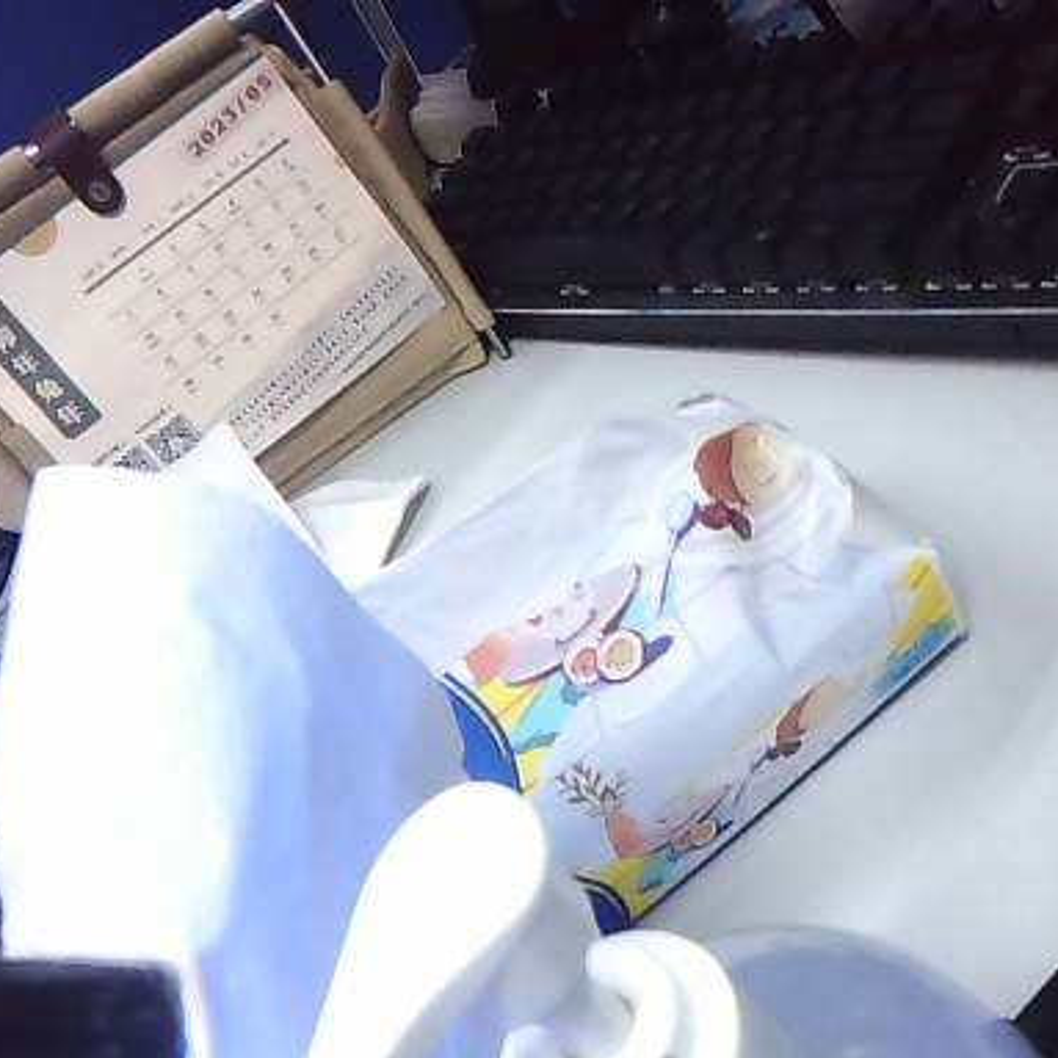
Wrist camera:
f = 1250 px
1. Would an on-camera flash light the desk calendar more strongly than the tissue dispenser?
No
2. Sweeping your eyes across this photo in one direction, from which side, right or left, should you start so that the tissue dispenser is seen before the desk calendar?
Right
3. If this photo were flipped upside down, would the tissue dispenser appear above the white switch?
No
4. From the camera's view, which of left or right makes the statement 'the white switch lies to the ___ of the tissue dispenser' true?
Left
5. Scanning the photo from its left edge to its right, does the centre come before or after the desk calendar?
After
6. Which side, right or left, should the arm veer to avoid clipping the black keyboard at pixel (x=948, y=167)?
Left
